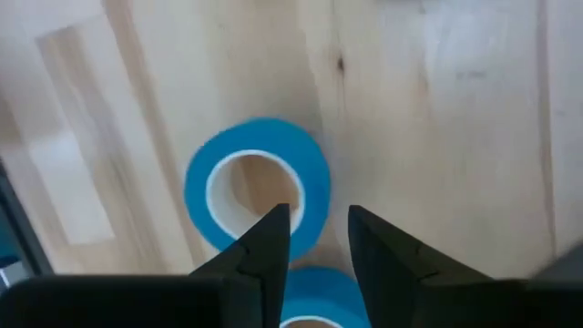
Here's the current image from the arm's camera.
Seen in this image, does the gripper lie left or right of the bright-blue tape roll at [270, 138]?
right
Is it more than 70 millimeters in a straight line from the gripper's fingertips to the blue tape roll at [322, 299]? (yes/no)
no
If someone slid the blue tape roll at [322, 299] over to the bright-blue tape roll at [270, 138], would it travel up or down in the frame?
up
